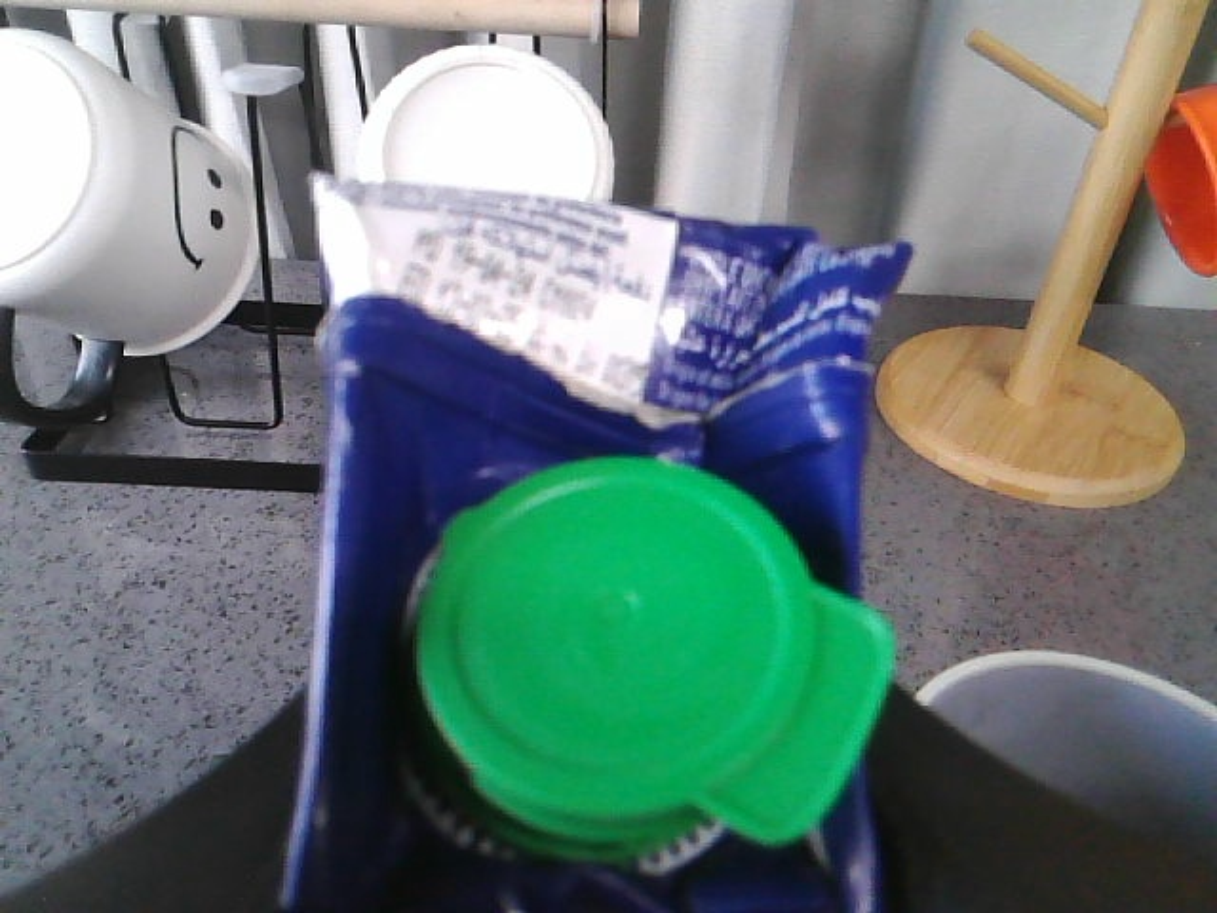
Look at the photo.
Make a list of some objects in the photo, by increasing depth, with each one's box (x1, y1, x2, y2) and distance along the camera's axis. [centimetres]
- white mug: [918, 651, 1217, 862], 18.5 cm
- white mug: [0, 29, 257, 356], 27.7 cm
- black dish rack: [0, 13, 608, 493], 38.8 cm
- wooden mug stand: [877, 0, 1211, 508], 41.6 cm

